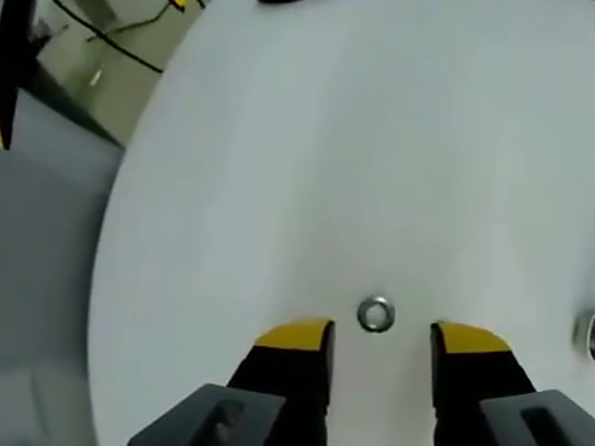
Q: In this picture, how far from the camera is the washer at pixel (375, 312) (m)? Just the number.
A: 0.147
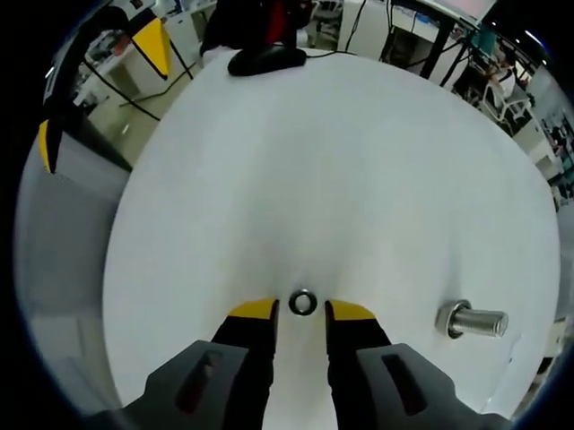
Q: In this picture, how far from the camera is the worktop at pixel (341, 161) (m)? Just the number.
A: 0.151
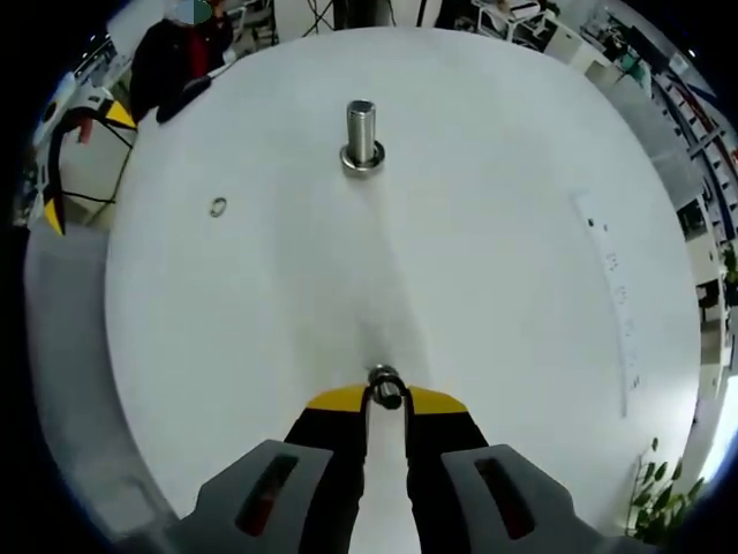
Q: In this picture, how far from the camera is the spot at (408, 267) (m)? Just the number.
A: 0.175
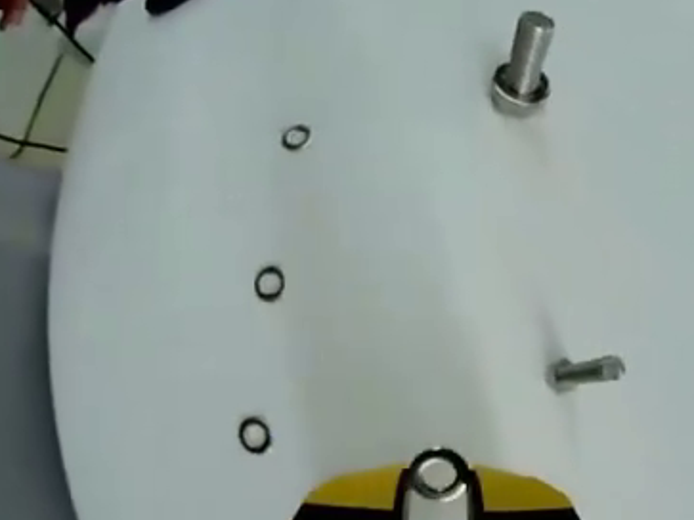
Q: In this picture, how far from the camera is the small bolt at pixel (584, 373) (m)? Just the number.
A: 0.136
